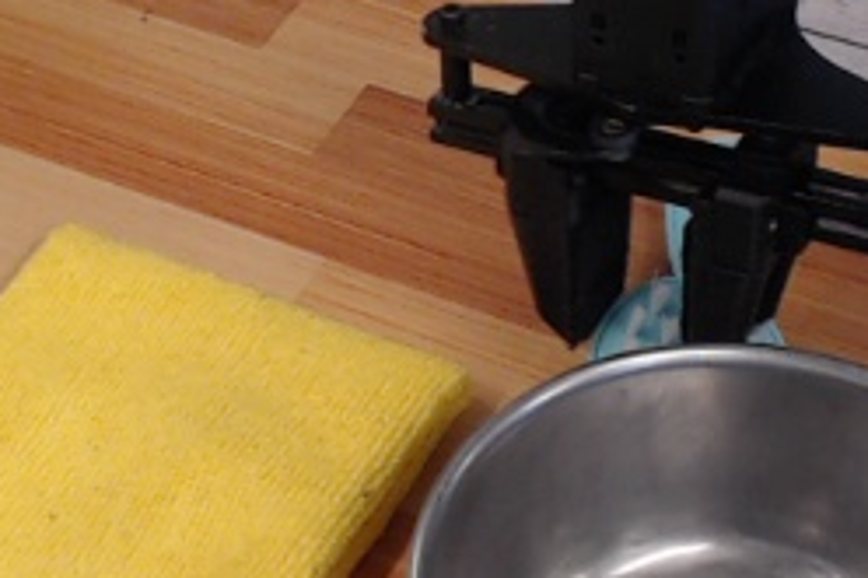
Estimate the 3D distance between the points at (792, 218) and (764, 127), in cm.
2.4
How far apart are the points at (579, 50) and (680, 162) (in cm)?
3.2
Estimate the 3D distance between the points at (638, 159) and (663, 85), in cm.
2.6
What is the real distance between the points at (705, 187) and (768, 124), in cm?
2.6
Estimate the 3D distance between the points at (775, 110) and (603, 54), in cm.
3.3
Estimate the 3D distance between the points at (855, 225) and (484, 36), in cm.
8.1
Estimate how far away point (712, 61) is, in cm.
39.0
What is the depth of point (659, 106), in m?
0.400
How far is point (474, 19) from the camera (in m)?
0.428
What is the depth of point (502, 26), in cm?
42.5
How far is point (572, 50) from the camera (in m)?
0.416
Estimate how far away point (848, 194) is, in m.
0.404
